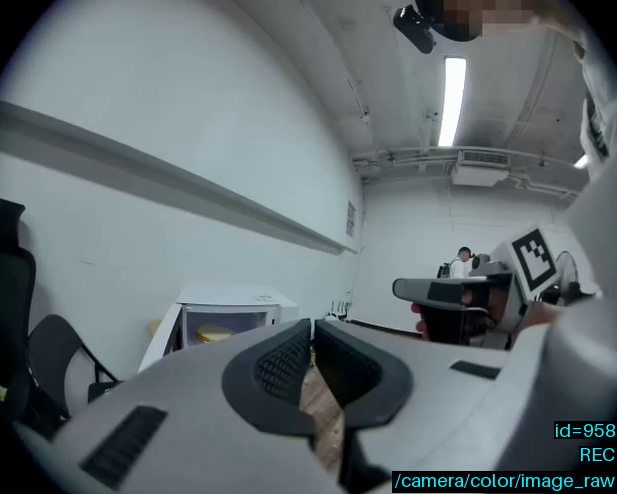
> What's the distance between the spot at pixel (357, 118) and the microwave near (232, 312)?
The distance is about 94.8 inches.
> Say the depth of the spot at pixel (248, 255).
That's 43.9 inches.
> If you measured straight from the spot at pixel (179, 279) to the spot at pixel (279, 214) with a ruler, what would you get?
Close to 31.8 inches.
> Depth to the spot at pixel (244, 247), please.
The spot at pixel (244, 247) sits about 42.5 inches away.
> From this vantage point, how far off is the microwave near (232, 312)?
Roughly 19.2 inches.
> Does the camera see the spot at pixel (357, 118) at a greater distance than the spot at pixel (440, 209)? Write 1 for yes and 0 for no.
0
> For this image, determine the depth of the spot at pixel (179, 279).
That's 28.0 inches.
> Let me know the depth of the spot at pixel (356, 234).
Somewhere near 114.4 inches.
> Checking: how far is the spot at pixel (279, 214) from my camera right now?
Its depth is about 46.9 inches.
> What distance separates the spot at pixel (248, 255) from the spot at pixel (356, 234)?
Straight line: 90.0 inches.
